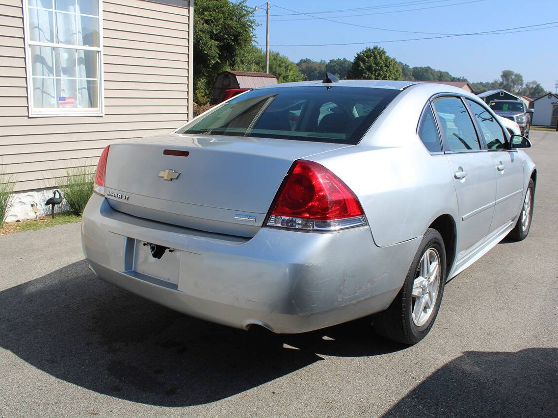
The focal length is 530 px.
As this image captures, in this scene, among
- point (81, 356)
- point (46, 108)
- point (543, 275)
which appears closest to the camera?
point (81, 356)

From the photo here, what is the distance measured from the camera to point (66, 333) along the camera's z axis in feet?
11.3

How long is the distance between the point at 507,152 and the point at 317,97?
2125 mm

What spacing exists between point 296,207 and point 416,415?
47.1 inches

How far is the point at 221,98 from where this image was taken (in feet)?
92.6

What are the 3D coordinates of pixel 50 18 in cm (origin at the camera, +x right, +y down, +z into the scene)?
(-294, -245, 683)

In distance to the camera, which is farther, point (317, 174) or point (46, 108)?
point (46, 108)

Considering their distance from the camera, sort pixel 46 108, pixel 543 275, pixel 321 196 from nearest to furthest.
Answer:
1. pixel 321 196
2. pixel 543 275
3. pixel 46 108

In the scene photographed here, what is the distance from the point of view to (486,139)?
4.50 m

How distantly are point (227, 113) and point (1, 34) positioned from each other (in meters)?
4.01

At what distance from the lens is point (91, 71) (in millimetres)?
7480

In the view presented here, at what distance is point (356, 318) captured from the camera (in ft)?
9.27

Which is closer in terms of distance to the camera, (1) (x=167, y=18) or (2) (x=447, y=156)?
(2) (x=447, y=156)

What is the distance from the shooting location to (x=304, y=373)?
3.03m

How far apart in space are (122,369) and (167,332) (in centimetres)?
52

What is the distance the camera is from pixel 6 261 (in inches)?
193

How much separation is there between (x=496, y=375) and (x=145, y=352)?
6.81 ft

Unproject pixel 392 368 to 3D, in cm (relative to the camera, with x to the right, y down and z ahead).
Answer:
(67, 94, 309)

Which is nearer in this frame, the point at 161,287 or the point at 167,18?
the point at 161,287

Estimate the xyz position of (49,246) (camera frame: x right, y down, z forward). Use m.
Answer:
(-2.34, 0.38, 5.42)

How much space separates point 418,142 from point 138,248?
1.82 m

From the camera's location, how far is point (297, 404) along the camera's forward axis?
270 centimetres

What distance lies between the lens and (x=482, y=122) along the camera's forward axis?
4583 millimetres
